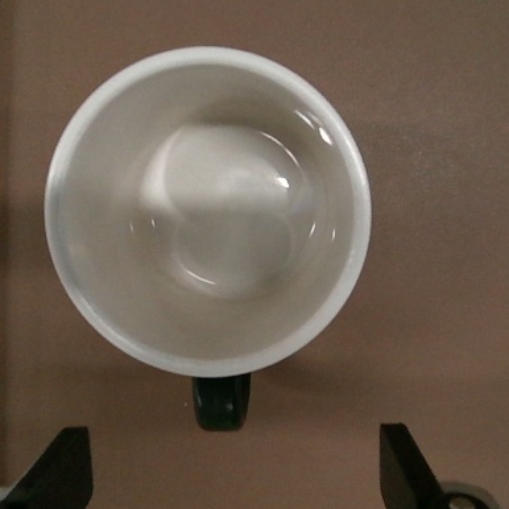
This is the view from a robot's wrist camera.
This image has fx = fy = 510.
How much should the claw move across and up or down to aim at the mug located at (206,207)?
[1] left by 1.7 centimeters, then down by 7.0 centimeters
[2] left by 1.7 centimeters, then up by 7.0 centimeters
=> [2]
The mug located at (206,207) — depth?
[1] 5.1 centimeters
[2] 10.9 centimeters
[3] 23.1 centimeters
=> [3]
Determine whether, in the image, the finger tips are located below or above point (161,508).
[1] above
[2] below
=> [1]
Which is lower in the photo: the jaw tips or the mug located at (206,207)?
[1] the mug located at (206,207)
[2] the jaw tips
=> [2]
